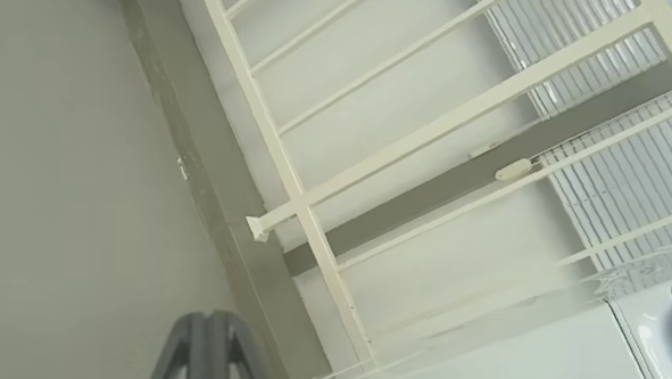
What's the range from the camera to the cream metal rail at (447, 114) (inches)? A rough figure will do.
47 inches or so.

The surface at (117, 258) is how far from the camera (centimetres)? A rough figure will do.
I'd say 94 centimetres.

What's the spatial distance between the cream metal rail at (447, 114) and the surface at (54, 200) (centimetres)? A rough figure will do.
I get 76 centimetres.

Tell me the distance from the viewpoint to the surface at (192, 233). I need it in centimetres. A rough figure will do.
Approximately 120 centimetres.

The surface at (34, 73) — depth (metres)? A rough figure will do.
Roughly 0.94 metres from the viewpoint.

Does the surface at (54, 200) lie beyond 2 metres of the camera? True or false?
false

